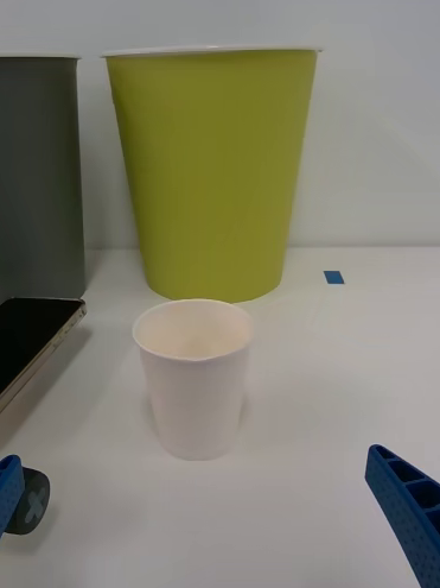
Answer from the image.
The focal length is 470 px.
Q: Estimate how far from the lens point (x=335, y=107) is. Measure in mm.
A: 565mm.
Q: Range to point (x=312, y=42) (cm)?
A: 53.4cm.
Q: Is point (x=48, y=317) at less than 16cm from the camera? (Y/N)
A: N.
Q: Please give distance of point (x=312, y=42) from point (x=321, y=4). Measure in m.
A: 0.035m.
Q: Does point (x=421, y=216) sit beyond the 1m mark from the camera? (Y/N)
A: N.
